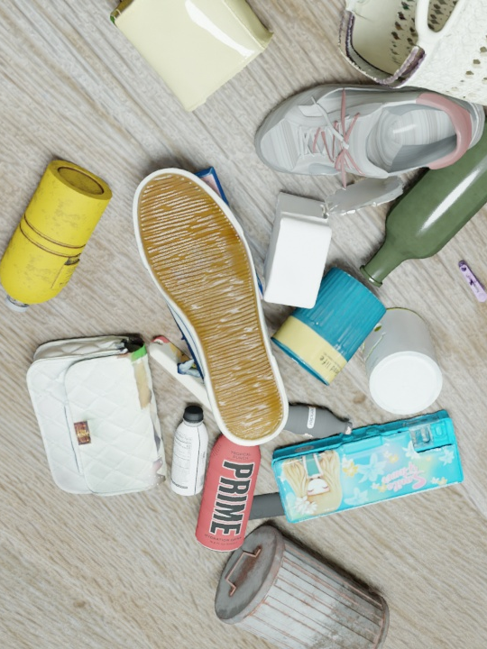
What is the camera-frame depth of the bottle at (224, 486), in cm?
101.5
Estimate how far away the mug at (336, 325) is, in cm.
91.9
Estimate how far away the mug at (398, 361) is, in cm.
93.2
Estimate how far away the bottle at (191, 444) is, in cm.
101.2
